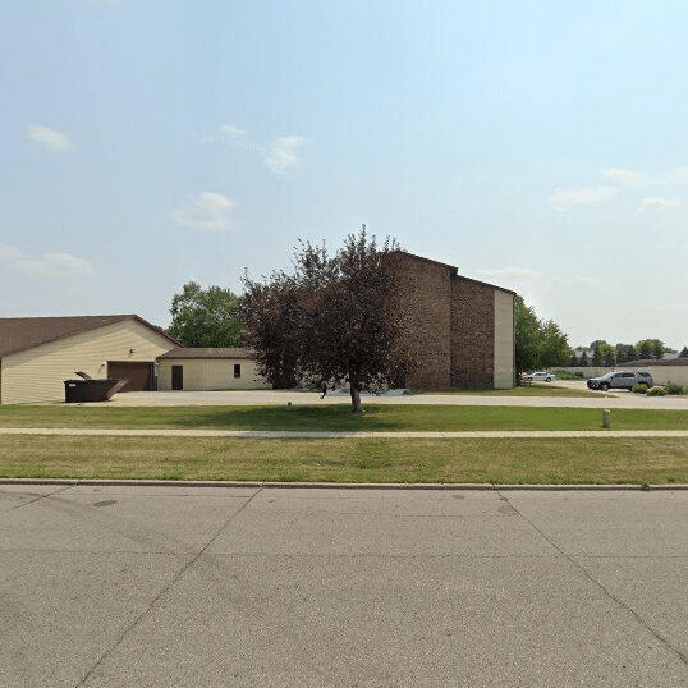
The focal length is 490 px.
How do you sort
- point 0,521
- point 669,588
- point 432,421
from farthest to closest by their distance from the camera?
point 432,421
point 0,521
point 669,588

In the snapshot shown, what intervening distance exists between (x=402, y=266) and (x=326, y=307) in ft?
11.3

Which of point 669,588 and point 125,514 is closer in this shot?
point 669,588

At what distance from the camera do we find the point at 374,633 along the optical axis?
10.8 feet

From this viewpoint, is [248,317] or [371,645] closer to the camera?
[371,645]

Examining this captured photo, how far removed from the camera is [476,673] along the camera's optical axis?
280 centimetres

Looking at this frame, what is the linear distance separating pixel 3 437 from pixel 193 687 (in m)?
12.9

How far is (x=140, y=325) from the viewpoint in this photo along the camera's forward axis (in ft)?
125

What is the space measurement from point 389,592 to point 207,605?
1443 mm

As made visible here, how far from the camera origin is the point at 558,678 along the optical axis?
8.97 ft

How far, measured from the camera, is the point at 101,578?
4323 mm

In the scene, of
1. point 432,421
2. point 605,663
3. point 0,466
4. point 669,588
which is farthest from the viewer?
point 432,421

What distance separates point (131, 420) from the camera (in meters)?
17.0

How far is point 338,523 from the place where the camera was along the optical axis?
593 centimetres

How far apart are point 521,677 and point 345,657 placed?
1.06 m

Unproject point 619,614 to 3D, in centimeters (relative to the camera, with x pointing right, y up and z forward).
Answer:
(208, -204, 349)

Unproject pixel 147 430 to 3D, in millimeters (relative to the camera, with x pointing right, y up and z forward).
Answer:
(-5638, -2514, 14309)

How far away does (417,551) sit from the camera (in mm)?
4916

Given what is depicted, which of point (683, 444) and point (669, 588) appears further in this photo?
point (683, 444)

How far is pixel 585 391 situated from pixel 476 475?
94.6 feet

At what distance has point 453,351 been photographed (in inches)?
1362

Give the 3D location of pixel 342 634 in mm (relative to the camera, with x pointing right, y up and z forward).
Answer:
(-11, -2003, 3277)

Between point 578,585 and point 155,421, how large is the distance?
15103mm
